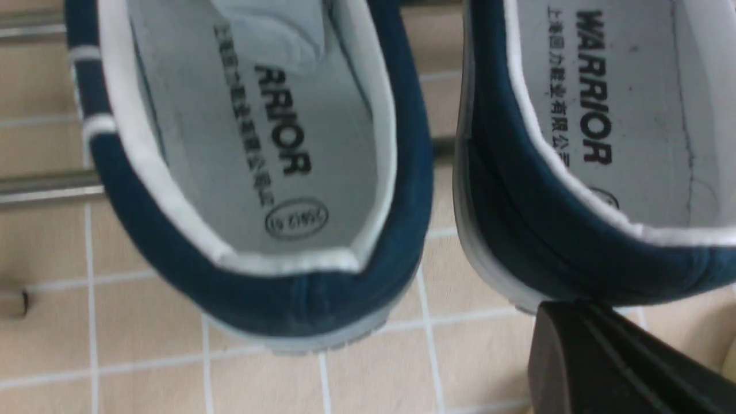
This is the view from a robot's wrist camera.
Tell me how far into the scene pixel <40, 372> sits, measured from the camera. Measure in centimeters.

22.2 cm

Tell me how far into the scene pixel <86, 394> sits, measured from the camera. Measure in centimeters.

22.0 cm

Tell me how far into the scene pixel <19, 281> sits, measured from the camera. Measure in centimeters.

22.9 cm

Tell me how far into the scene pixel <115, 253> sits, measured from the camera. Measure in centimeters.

23.4 cm

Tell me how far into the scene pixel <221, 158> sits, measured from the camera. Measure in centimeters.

12.5 cm

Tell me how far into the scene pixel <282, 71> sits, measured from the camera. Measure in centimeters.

13.1 cm

